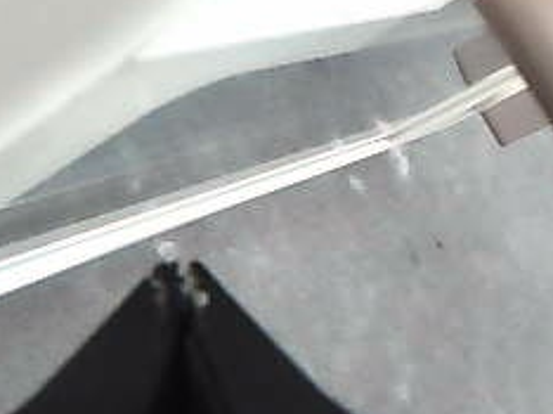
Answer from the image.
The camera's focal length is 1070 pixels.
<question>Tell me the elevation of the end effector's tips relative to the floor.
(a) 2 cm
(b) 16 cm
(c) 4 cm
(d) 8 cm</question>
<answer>b</answer>
